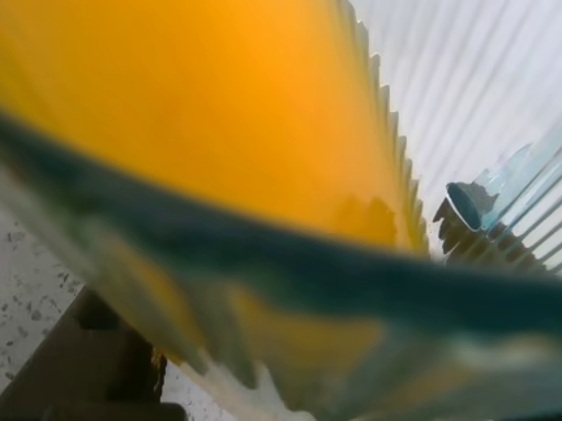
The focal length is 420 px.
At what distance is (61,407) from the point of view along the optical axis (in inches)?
2.43

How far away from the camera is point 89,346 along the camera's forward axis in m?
0.075

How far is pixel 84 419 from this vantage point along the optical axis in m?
0.060

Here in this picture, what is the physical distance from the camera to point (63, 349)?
73mm

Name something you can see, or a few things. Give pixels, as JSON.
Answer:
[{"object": "tilted cup", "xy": [545, 193]}]

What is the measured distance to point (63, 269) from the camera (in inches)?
6.09

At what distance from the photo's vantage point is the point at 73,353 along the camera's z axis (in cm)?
7.3
